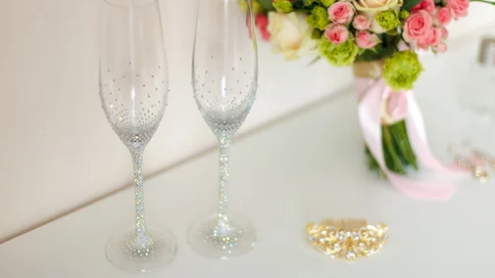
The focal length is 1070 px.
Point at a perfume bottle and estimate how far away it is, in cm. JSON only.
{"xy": [485, 80], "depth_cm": 125.7}
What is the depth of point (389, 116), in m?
1.10
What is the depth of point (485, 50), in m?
1.23
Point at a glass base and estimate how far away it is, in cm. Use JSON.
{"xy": [141, 250], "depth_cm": 99.5}
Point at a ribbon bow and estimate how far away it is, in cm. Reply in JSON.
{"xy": [416, 138], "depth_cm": 111.4}
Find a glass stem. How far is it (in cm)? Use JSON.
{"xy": [139, 195], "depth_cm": 98.0}
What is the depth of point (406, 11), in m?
0.99
